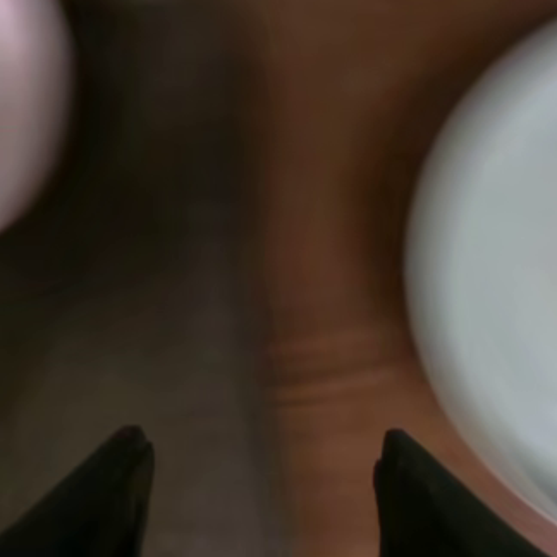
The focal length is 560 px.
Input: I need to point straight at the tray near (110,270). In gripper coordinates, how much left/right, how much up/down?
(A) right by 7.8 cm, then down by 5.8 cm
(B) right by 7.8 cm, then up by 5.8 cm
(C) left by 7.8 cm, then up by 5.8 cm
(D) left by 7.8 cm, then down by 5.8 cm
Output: (D) left by 7.8 cm, then down by 5.8 cm
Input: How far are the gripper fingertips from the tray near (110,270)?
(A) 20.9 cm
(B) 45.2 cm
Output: (A) 20.9 cm
